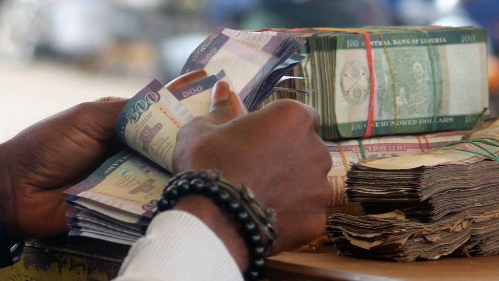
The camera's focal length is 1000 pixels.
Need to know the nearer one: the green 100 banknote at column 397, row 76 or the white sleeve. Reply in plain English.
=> Of the green 100 banknote at column 397, row 76 and the white sleeve, the lower depth value goes to the white sleeve.
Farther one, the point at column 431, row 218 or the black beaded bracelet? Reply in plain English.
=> Between the point at column 431, row 218 and the black beaded bracelet, the one lying at greater depth is the point at column 431, row 218.
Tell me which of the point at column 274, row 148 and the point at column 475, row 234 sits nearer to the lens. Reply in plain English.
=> Of the point at column 475, row 234 and the point at column 274, row 148, the one nearer the lens is the point at column 274, row 148.
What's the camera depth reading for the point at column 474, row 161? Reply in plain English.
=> From the viewpoint of this photo, the point at column 474, row 161 is 79.4 cm away.
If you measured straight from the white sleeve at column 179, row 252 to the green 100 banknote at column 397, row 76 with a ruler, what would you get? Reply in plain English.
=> The distance separating the white sleeve at column 179, row 252 and the green 100 banknote at column 397, row 76 is roughly 36.0 cm.
